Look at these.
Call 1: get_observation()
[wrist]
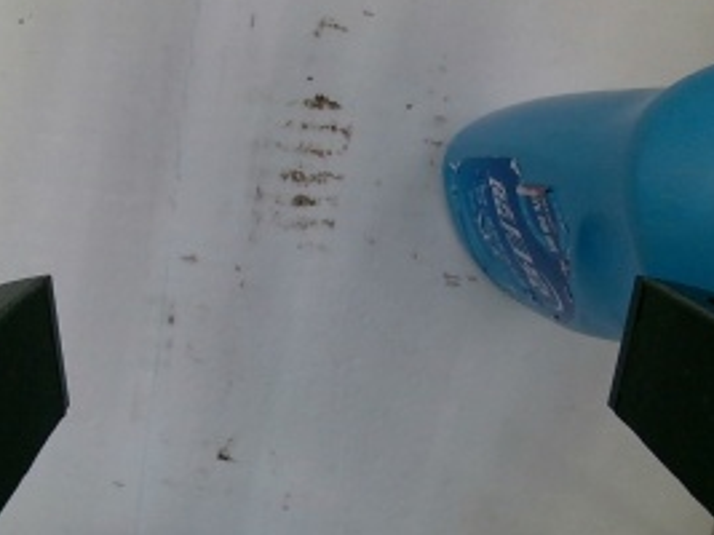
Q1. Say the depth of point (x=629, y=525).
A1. 12.4 inches

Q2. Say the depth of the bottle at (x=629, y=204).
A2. 5.1 inches

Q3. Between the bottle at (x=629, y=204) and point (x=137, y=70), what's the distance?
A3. 8.5 inches

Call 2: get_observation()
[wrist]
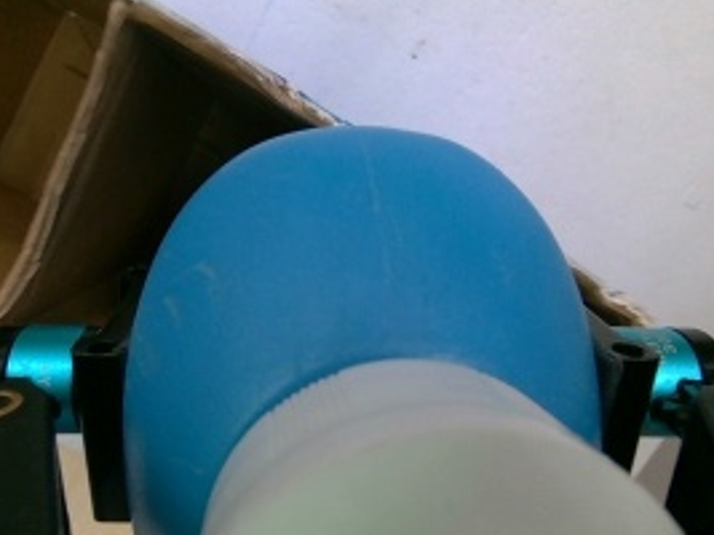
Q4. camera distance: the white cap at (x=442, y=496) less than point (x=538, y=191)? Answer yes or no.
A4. yes

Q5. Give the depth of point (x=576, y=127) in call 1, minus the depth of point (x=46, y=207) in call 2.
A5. 1.0 inches

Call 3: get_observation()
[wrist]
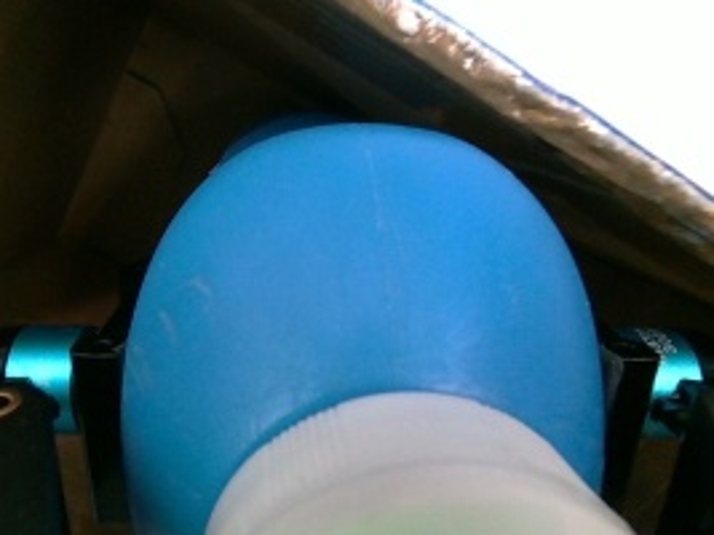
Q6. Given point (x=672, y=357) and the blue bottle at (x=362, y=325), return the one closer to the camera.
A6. the blue bottle at (x=362, y=325)

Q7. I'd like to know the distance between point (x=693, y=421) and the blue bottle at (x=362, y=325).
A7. 1.9 inches

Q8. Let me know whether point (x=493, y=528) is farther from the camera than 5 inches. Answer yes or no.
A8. no

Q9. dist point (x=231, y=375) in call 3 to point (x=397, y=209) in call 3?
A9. 1.2 inches

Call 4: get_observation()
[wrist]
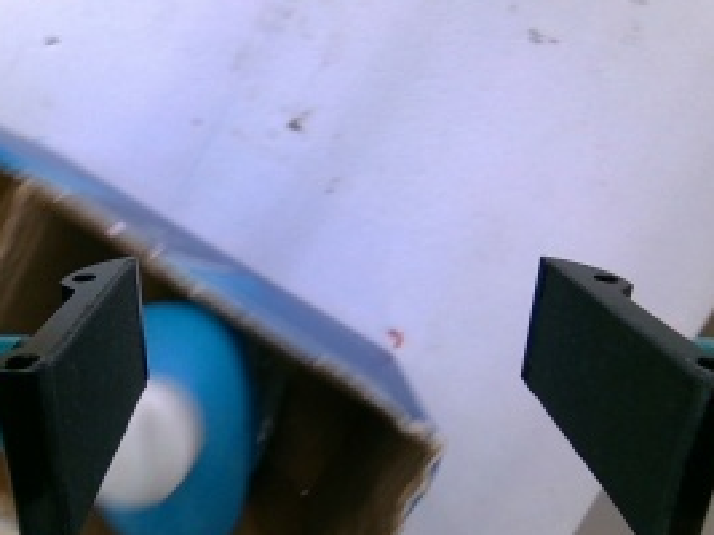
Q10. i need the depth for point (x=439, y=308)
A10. 13.3 inches

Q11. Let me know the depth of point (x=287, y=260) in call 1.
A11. 10.8 inches

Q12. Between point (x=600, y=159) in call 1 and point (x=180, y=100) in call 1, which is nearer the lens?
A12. point (x=600, y=159) in call 1

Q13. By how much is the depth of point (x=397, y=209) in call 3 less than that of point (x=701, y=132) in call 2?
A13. 9.1 inches

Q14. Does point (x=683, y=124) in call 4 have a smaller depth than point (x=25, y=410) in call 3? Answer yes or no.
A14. no

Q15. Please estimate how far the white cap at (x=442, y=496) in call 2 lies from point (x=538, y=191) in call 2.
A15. 10.8 inches

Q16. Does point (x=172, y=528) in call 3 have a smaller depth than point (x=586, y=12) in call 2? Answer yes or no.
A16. yes

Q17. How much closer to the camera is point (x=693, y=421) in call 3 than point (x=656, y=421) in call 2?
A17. 0.9 inches

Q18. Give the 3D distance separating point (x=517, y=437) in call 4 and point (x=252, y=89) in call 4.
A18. 9.9 inches

